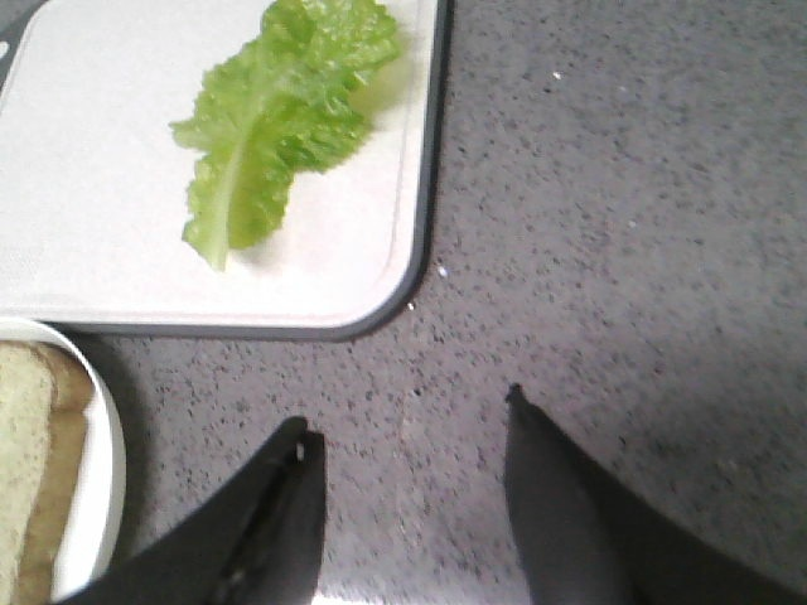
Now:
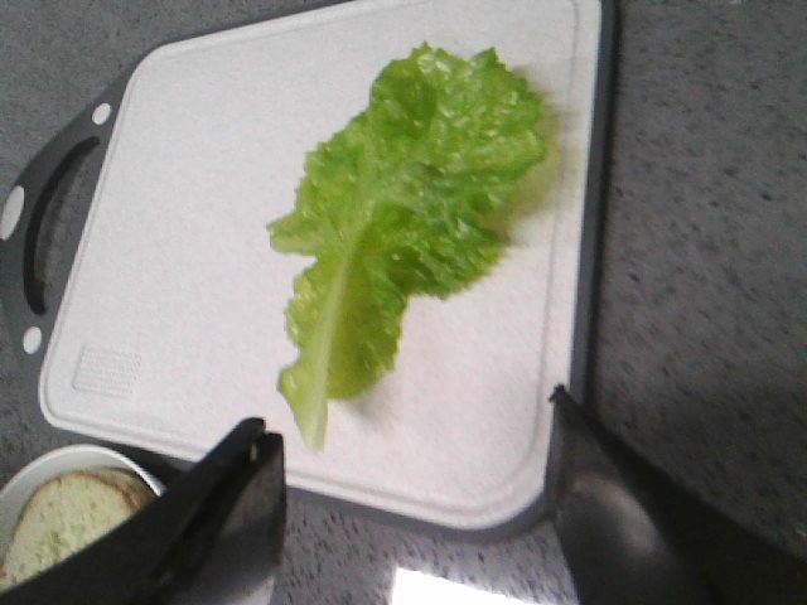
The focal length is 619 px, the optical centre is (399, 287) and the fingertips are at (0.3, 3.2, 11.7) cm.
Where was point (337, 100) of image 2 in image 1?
[231, 33]
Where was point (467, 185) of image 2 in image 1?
[340, 73]
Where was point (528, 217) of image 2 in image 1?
[387, 110]
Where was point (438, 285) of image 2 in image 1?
[318, 162]
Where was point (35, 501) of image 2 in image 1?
out of view
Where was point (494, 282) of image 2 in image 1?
[361, 157]
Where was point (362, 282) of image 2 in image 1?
[255, 162]
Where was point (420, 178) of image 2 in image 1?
[303, 73]
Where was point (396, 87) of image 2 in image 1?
[283, 15]
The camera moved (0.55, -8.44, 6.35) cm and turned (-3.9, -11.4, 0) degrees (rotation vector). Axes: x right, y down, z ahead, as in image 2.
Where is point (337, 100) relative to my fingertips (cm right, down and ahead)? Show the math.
In image 1: (231, 33)
Lens distortion: small
Corrected for the turn = (231, 33) rotated by (3.9, 11.4, 0) degrees = (355, -8)
Shift in y = -8 - 100 = -108 px
Pixels from centre = -8 - 287 = -295 px
Depth = (focal length * move down - pixels from centre * move ahead) / shift = (619 * (-8.44) - (-295) * 6.35) / (-108) = (-5224.36 - (-1873.25)) / (-108) = -3351.11 / (-108) = 31.0 cm
Right of the camera = (x - centre x) * depth / focal length = (337 - 399) * 31.0 / 619 = -3.1 cm
Down from the camera = (y - centre y) * depth / focal length = (100 - 287) * 31.0 / 619 = -9.4 cm
Offset = (right, down, depth) - fingertips = (-3.1, -9.4, 31.0) - (0.3, 3.2, 11.7) = (-3.4, -12.6, 19.3) cm
Between the fingers? no
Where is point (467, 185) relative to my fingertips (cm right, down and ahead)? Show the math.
In image 1: (340, 73)
Lens distortion: small
Corrected for the turn = (340, 73) rotated by (3.9, 11.4, 0) degrees = (464, 24)
Shift in y = 24 - 185 = -161 px
Pixels from centre = 24 - 287 = -263 px
Depth = (focal length * move down - pixels from centre * move ahead) / shift = (619 * (-8.44) - (-263) * 6.35) / (-161) = (-5224.36 - (-1670.05)) / (-161) = -3554.31 / (-161) = 22.1 cm
Right of the camera = (x - centre x) * depth / focal length = (467 - 399) * 22.1 / 619 = 2.4 cm
Down from the camera = (y - centre y) * depth / focal length = (185 - 287) * 22.1 / 619 = -3.6 cm
Offset = (right, down, depth) - fingertips = (2.4, -3.6, 22.1) - (0.3, 3.2, 11.7) = (2.1, -6.8, 10.4) cm
Between the fingers? no
